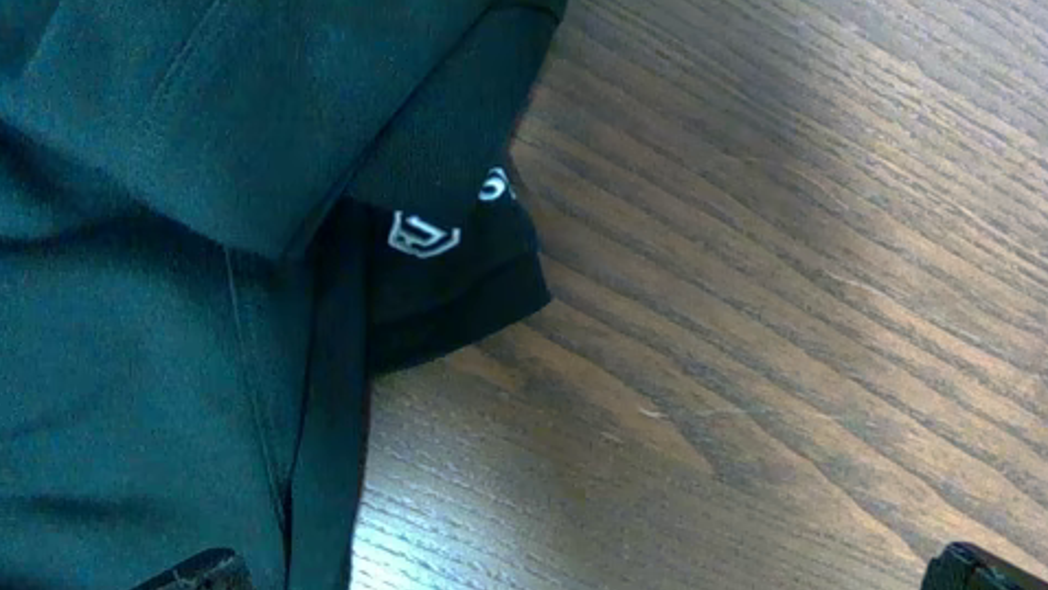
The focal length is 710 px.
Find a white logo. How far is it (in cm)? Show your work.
Location: (417, 240)
Edge pixels: (390, 229), (451, 247)
Size in the image = sqrt((451 - 390)**2 + (247 - 229)**2) = 64 px
True size ~ 1.6 cm
Depth = focal length * true size / size in the image = 710 * 1.6 / 64 = 17.8 cm
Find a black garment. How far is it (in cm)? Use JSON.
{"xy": [207, 229], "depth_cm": 15.0}
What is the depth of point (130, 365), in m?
0.156
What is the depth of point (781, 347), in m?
0.208
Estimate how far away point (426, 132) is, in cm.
16.5
